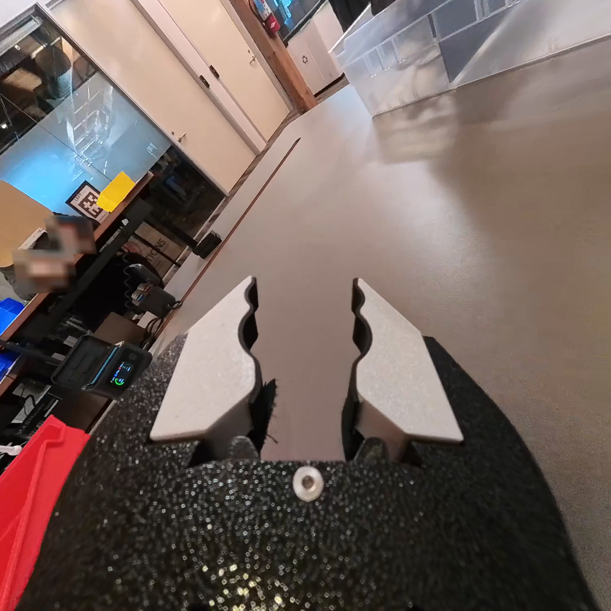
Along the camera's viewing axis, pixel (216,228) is 61.3 cm out.
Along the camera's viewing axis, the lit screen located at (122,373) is 37.3 cm out.
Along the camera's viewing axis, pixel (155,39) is 321.0 cm out.
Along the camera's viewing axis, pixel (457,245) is 18.3 cm out.
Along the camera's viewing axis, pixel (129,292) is 148.9 cm out.
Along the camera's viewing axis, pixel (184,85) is 347.2 cm out.
